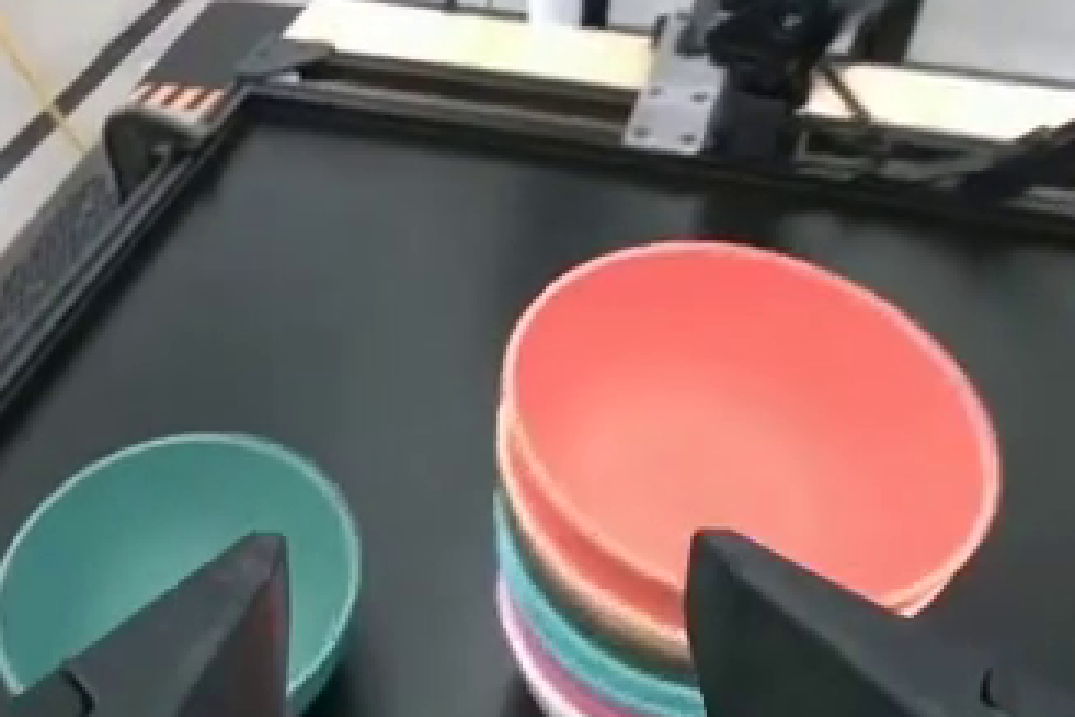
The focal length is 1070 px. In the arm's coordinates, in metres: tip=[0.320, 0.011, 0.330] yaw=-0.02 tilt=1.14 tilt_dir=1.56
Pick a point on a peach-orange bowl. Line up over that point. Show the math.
Peach-orange bowl: at (734, 396)
Spot straight below the gripper: below the image
Error right in the image: about 0.103 m
Error up in the image: about 0.203 m
Image right, in the arm's axes = (cos(yaw), sin(yaw)) = (cos(-0.02), sin(-0.02)) = (1.000, -0.020)
Image up, in the arm's axes = (-sin(yaw), cos(yaw)) = (0.020, 1.000)
Move = error right * image right + error up * image up = 0.103 * (1.000, -0.020) + 0.203 * (0.020, 1.000) = (0.107, 0.201) m
Goal = tip + move = (0.320, 0.011) + (0.107, 0.201) = (0.427, 0.212) m
Distance to move = sqrt(0.107^2 + 0.201^2) = 0.228 m
Lined up before the move (within 0.02 m)? 0.228 >= 0.02, so no
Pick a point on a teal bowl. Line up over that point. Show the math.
Teal bowl: at (159, 508)
Spot straight below the gripper: below the image
Error right in the image: about -0.128 m
Error up in the image: about 0.248 m
Image right, in the arm's axes = (cos(yaw), sin(yaw)) = (cos(-0.02), sin(-0.02)) = (1.000, -0.020)
Image up, in the arm's axes = (-sin(yaw), cos(yaw)) = (0.020, 1.000)
Move = error right * image right + error up * image up = -0.128 * (1.000, -0.020) + 0.248 * (0.020, 1.000) = (-0.123, 0.251) m
Goal = tip + move = (0.320, 0.011) + (-0.123, 0.251) = (0.197, 0.262) m
Distance to move = sqrt((-0.123)^2 + 0.251^2) = 0.280 m
Lined up before the move (within 0.02 m)? 0.280 >= 0.02, so no
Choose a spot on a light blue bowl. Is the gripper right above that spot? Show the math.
Light blue bowl: at (655, 698)
Spot straight below the gripper: below the image
Error right in the image: about 0.062 m
Error up in the image: about 0.102 m
Image right, in the arm's axes = (cos(yaw), sin(yaw)) = (cos(-0.02), sin(-0.02)) = (1.000, -0.020)
Image up, in the arm's axes = (-sin(yaw), cos(yaw)) = (0.020, 1.000)
Move = error right * image right + error up * image up = 0.062 * (1.000, -0.020) + 0.102 * (0.020, 1.000) = (0.064, 0.101) m
Goal = tip + move = (0.320, 0.011) + (0.064, 0.101) = (0.384, 0.112) m
Distance to move = sqrt(0.064^2 + 0.101^2) = 0.120 m
Lined up (within 0.02 m)? 0.120 >= 0.02, so no
